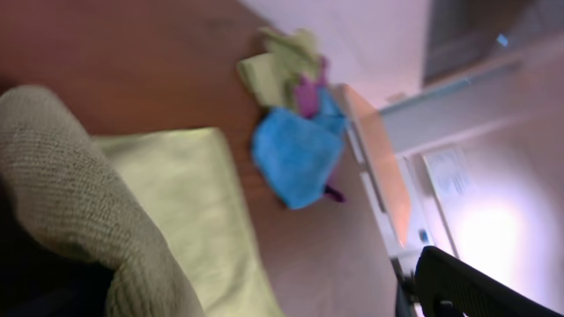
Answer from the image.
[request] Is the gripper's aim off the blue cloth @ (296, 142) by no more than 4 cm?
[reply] no
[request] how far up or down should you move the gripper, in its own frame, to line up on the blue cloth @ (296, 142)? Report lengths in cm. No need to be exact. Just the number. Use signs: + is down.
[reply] 11
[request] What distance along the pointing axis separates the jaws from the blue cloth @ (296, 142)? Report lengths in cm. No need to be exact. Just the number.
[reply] 36
